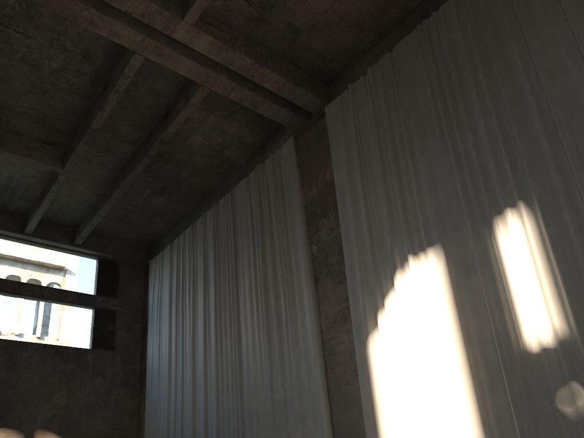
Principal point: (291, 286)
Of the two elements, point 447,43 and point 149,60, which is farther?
point 149,60

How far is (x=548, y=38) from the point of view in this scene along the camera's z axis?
7.11 m

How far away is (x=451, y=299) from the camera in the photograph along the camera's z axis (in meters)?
7.49

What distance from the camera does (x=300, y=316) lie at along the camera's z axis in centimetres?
1015

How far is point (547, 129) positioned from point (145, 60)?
771 cm

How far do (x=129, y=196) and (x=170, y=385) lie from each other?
18.3 feet

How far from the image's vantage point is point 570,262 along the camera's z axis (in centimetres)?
628

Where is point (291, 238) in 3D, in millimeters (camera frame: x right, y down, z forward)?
(-6, -1059, 10910)

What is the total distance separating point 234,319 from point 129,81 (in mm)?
5732

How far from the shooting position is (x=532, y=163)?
6.90 metres

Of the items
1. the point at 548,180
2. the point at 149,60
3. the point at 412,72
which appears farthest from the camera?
the point at 149,60

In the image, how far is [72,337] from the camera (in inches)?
1602

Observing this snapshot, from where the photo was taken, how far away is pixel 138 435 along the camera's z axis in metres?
15.4

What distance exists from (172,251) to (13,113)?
584 centimetres

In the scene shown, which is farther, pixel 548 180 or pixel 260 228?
pixel 260 228

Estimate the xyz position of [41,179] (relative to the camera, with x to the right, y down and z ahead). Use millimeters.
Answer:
(-6773, -2887, 13542)

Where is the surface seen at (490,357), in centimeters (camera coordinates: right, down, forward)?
(272, 97, 686)

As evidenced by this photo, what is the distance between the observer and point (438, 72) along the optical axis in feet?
28.3

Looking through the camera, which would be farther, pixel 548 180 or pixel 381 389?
pixel 381 389

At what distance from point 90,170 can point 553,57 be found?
11.0 meters

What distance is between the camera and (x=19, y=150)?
11.8m

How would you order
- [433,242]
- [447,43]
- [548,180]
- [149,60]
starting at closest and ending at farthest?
[548,180] → [433,242] → [447,43] → [149,60]

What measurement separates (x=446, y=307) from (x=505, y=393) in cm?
152
